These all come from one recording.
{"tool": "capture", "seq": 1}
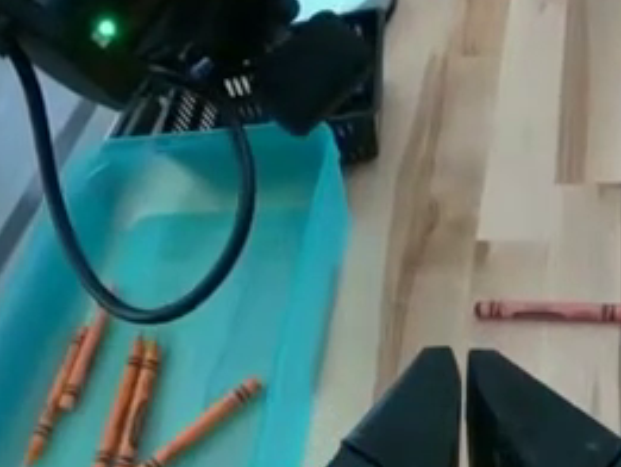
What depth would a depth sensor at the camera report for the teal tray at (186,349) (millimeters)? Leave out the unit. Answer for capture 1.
477
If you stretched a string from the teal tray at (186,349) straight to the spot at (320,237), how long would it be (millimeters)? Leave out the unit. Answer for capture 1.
113
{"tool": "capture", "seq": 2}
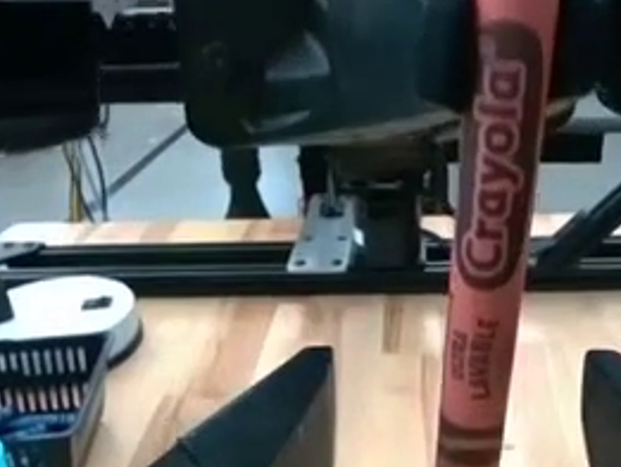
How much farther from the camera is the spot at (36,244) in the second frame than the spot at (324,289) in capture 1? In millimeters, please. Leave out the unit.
294
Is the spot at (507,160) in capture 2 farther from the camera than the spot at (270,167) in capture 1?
No
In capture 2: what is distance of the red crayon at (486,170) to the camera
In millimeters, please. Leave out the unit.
77
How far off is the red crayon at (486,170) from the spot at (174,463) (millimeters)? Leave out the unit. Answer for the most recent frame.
41
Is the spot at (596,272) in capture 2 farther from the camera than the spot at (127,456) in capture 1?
Yes
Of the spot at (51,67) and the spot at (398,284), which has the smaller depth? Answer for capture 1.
spot at (51,67)
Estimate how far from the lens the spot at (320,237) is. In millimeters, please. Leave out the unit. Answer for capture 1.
435
